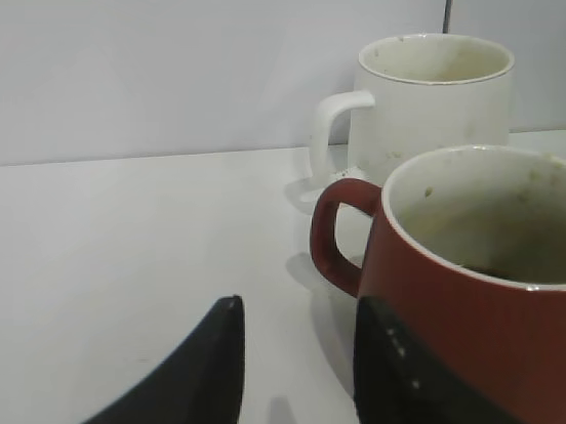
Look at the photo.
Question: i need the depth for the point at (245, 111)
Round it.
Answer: Estimated at 14 in.

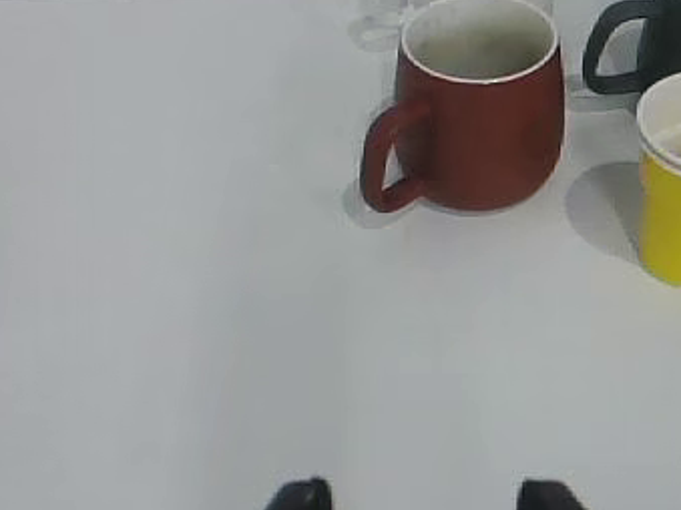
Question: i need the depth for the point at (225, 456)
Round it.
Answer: Estimated at 16 in.

